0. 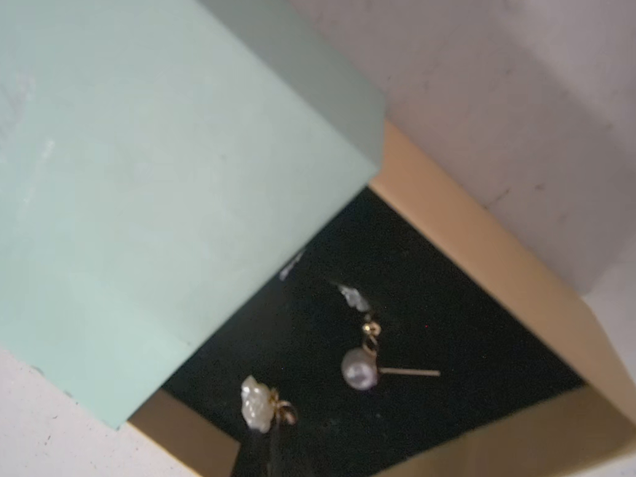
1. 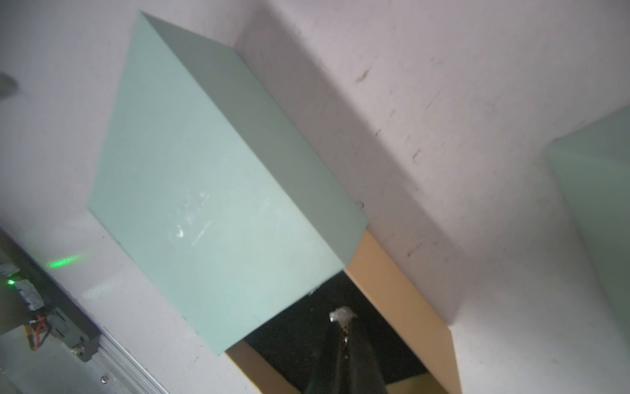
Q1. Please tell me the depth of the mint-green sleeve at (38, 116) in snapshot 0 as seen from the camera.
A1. 5.5 centimetres

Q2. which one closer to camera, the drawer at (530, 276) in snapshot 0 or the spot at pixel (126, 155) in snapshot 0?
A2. the spot at pixel (126, 155) in snapshot 0

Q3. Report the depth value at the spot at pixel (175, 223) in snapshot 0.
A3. 6.4 centimetres

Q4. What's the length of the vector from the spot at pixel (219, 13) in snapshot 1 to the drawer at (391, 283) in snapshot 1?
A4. 12.3 centimetres

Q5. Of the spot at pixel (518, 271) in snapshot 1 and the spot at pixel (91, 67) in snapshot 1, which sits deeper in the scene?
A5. the spot at pixel (91, 67) in snapshot 1

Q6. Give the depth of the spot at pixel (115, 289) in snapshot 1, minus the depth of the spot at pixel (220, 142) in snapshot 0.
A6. 13.5 centimetres

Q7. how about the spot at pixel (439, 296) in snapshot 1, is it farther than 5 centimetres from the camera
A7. yes

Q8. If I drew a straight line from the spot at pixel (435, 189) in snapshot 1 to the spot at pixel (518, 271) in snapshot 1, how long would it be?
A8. 4.2 centimetres

